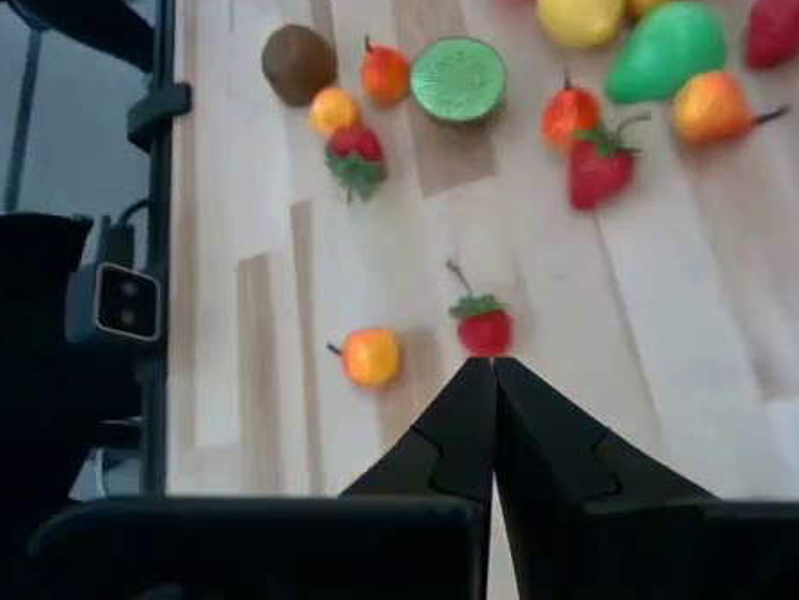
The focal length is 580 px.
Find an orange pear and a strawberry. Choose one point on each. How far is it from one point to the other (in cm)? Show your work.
Orange pear: at (712, 116), depth ≈ 26.1 cm
Strawberry: at (479, 312), depth ≈ 28.0 cm
Gap across the image ≈ 13.8 cm
Depth gap = 28.0 − 26.1 = 1.9 cm
Distance = √(gap across the image² + depth gap²) = √(13.8² + 1.9²) = 13.9 cm
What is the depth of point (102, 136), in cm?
180.4
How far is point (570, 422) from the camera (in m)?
0.07
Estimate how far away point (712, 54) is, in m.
0.28
